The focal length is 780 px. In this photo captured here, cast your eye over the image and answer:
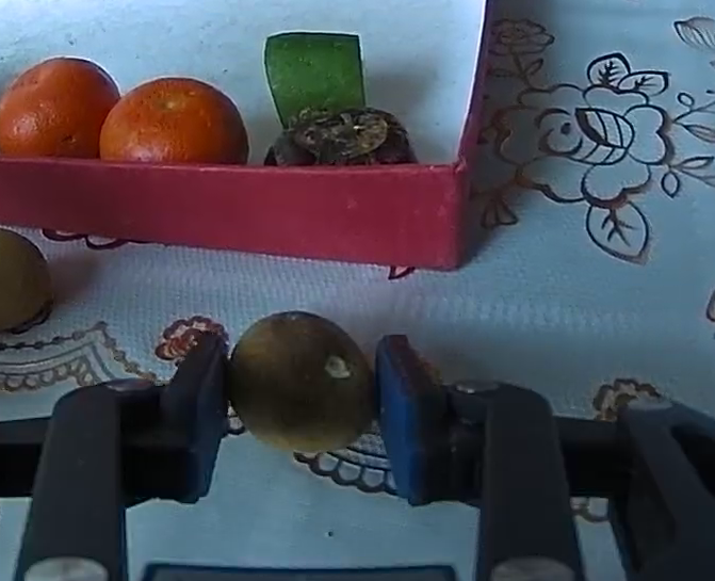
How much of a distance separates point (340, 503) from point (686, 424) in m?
0.091

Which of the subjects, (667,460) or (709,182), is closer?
(667,460)

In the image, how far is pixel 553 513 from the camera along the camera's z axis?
0.235 ft

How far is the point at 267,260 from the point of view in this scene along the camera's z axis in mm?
216

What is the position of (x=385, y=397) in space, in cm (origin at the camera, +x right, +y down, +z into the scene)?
(0.4, 1.7, 12.4)

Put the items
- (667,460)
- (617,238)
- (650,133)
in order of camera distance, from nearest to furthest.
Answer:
(667,460) < (617,238) < (650,133)

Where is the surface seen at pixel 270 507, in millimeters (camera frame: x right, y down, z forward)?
(-18, 46, 162)

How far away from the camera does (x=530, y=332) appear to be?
19.1cm

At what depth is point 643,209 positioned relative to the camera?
0.722 ft

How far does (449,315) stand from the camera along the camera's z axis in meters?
0.199

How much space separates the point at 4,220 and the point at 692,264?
202 mm

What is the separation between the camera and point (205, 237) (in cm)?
21.5

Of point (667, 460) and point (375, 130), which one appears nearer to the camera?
point (667, 460)

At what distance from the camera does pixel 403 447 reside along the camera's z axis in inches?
4.22

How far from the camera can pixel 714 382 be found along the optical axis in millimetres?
172

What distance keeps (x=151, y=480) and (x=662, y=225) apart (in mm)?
167

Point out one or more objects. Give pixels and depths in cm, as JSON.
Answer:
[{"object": "brown round fruit", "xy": [303, 381], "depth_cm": 13.5}]

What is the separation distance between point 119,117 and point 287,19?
124 mm
